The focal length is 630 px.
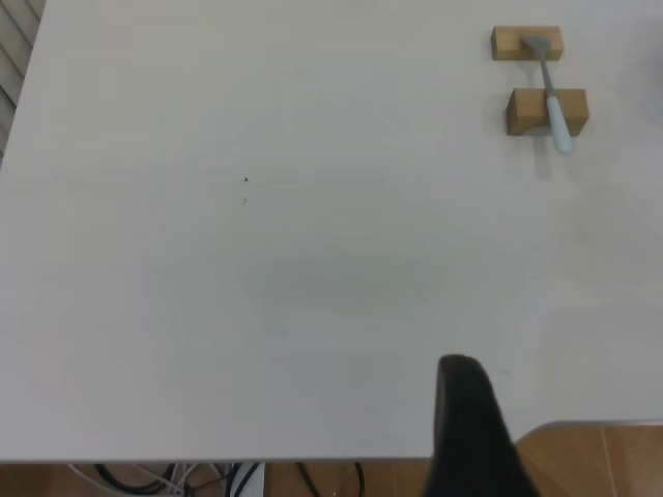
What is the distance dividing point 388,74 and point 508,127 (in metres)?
0.123

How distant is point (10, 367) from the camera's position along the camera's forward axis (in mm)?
487

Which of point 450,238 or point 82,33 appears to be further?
point 82,33

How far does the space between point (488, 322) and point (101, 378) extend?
29.8cm

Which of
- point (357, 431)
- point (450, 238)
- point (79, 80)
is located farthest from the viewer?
point (79, 80)

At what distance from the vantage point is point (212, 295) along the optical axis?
0.508 metres

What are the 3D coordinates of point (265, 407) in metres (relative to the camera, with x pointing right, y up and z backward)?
(-0.054, -0.112, -0.470)

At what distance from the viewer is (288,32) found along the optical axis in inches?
24.56

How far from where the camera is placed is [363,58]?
608 mm

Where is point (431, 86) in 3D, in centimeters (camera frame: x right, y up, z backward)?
(8.6, 15.8, -59.2)

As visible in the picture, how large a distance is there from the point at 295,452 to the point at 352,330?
0.100 meters

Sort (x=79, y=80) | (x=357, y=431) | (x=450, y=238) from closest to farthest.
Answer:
(x=357, y=431) < (x=450, y=238) < (x=79, y=80)

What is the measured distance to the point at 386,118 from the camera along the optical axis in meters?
0.578

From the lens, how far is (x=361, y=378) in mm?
477

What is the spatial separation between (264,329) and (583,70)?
38.0 cm

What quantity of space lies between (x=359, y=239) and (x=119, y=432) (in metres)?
0.235

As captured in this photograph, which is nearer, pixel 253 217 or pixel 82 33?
pixel 253 217

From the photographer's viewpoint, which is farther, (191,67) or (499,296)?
(191,67)

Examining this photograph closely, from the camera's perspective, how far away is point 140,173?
0.559 m

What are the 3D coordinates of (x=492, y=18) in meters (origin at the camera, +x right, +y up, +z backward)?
(0.151, 0.233, -0.626)

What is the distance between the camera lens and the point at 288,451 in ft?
1.497

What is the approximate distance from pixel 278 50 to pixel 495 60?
0.680ft

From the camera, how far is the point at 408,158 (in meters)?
0.559
